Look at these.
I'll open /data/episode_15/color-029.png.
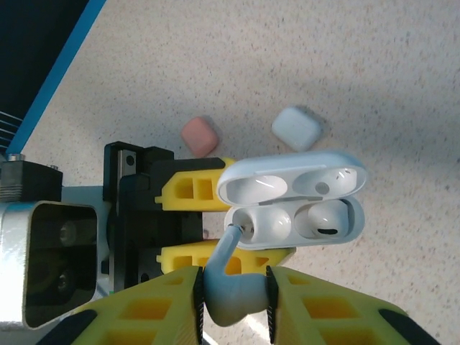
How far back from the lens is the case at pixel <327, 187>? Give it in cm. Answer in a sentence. That's 10.9 centimeters.
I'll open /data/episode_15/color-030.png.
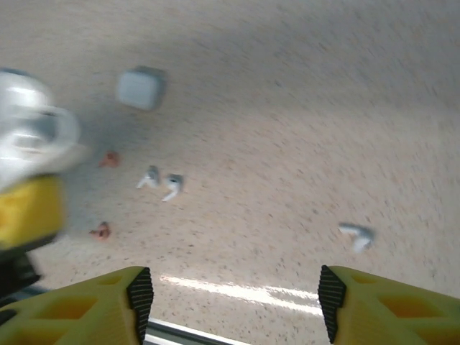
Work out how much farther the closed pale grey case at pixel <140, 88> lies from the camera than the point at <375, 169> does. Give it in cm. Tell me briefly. Estimated 7.1 centimeters.
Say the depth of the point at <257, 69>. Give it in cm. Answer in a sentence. The camera is 31.5 centimeters from the point at <257, 69>.
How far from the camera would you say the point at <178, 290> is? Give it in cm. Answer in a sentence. I'd estimate 33.6 centimeters.
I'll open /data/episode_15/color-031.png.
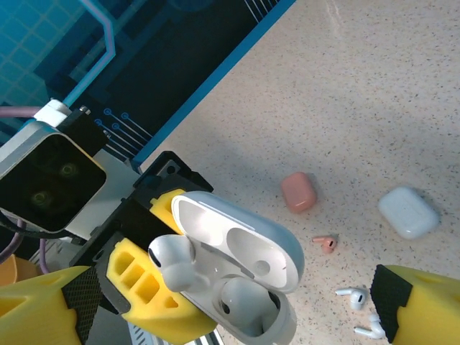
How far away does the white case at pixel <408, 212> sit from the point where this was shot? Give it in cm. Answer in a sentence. It's roughly 31.3 centimeters from the lens.
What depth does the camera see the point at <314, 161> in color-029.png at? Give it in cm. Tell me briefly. About 10.2 centimeters.
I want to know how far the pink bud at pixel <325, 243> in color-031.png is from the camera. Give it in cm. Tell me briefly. Estimated at 35.4 centimeters.
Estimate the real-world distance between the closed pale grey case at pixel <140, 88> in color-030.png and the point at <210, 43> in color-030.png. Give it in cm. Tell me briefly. 10.0 centimeters
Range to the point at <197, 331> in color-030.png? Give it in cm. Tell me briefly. Estimated at 32.6 centimeters.
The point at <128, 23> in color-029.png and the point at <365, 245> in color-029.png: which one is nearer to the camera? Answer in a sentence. The closer one is the point at <365, 245> in color-029.png.
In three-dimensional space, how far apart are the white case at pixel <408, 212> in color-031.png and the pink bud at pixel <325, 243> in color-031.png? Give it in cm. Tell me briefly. About 10.1 centimeters.
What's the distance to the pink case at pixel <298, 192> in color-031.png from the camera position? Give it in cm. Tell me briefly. Estimated at 40.4 centimeters.
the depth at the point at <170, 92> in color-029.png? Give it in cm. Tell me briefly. Depth: 47.4 centimeters.
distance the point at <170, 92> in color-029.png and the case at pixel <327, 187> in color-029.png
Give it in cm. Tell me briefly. Somewhere around 41.7 centimeters.
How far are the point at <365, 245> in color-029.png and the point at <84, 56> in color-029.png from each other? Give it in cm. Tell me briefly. roughly 64.3 centimeters
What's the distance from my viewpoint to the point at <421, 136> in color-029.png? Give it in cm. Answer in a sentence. I'd estimate 31.0 centimeters.
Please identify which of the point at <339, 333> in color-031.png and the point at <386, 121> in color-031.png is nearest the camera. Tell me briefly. Should be the point at <339, 333> in color-031.png.
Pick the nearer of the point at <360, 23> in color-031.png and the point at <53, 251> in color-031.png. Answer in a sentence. The point at <360, 23> in color-031.png is closer.
